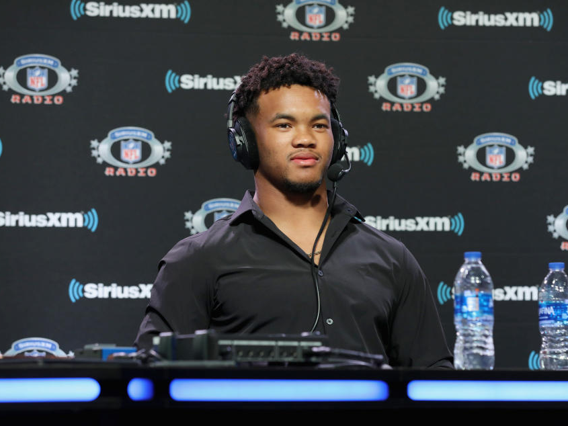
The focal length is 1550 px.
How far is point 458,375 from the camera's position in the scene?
2643 millimetres

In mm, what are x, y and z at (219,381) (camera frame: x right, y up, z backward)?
(-106, -277, -2547)

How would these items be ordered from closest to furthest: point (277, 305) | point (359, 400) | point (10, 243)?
1. point (359, 400)
2. point (277, 305)
3. point (10, 243)

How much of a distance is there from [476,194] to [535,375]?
526 centimetres

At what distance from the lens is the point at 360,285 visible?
15.5ft

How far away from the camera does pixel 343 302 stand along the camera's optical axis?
4609 mm

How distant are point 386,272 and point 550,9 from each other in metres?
3.67

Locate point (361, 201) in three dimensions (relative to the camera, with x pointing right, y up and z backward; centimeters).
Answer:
(39, 6, -783)

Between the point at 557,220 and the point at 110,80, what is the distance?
2377 millimetres

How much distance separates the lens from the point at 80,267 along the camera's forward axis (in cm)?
753

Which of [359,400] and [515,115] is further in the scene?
[515,115]

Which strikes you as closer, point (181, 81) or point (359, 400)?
point (359, 400)

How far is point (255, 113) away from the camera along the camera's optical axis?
5.15 metres

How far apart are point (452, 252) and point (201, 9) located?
5.85ft

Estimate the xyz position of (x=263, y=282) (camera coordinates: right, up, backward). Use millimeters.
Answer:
(-60, -208, -4621)

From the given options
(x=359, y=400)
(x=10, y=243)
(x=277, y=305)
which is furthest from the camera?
(x=10, y=243)

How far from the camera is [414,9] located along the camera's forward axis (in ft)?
26.5

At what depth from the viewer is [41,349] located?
24.3 ft

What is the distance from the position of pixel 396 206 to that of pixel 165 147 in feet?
3.95

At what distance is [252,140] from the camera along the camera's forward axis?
5.08 metres

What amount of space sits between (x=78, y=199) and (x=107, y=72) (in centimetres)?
68

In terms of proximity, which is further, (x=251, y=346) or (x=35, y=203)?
(x=35, y=203)

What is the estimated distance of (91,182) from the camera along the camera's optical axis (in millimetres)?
7641
